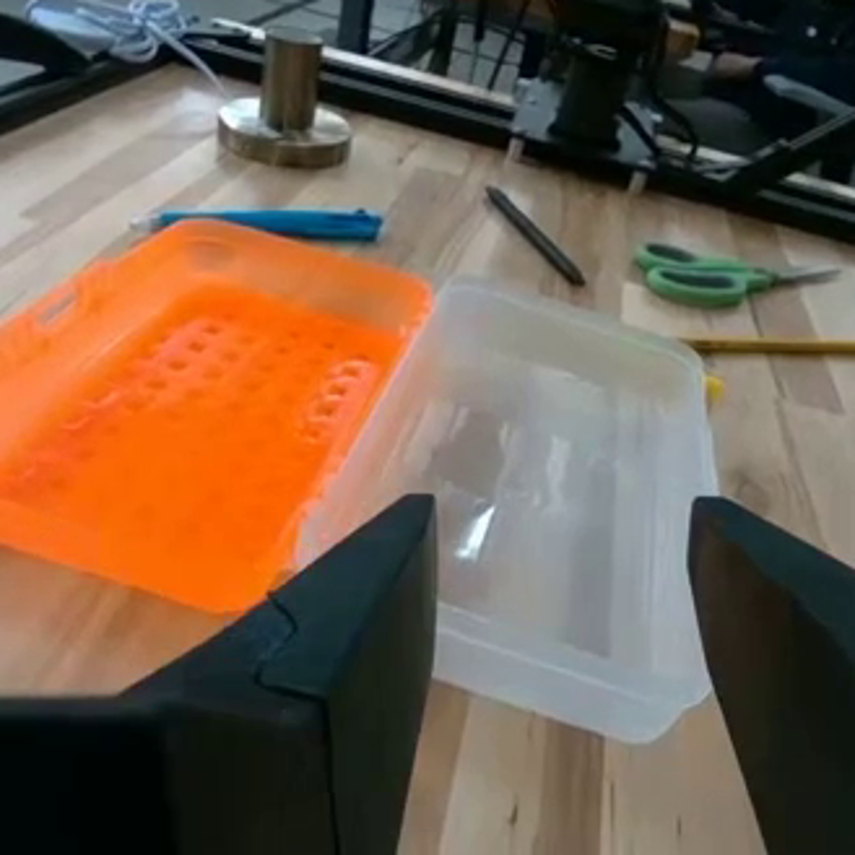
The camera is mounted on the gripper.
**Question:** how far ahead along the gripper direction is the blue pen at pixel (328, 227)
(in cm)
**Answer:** 41.6 cm.

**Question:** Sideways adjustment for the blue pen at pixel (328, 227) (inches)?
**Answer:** Left 4.5 in.

